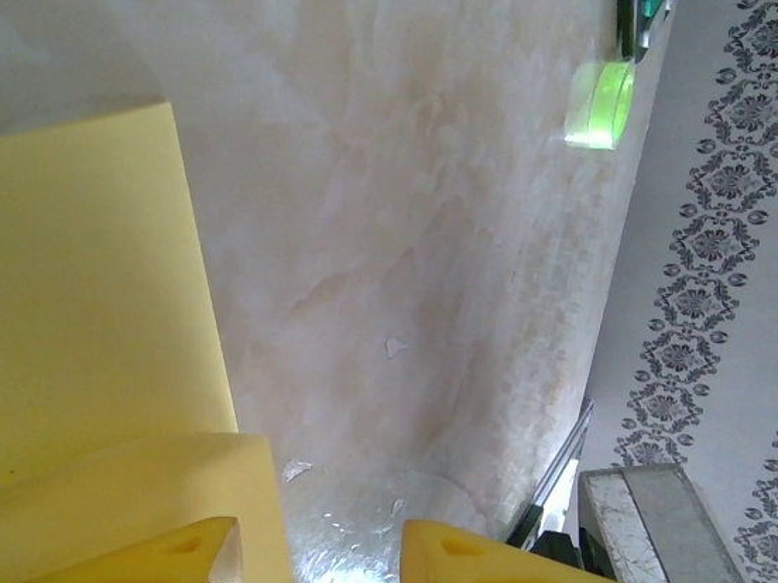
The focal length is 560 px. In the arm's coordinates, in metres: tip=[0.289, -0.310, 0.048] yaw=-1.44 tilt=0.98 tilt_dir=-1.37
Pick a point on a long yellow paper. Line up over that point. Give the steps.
Long yellow paper: at (48, 338)
Spot straight below the gripper: (187, 479)
Offset right in the picture ≈ -0.022 m
Offset up in the picture ≈ 0.038 m
Picture right, in the arm's axes = (cos(yaw), sin(yaw)) = (cos(-1.44), sin(-1.44)) = (0.130, -0.991)
Picture up, in the arm's axes = (-sin(yaw), cos(yaw)) = (0.991, 0.130)
Move = offset right × picture right + offset up × picture up = -0.022 × (0.130, -0.991) + 0.038 × (0.991, 0.130) = (0.035, 0.027) m
New position = tip + move = (0.289, -0.310) + (0.035, 0.027) = (0.324, -0.283) m
Distance to move = √(0.035² + 0.027²) = 0.044 m
Lined up before the move (within 0.02 m)? 0.044 ≥ 0.02, so no
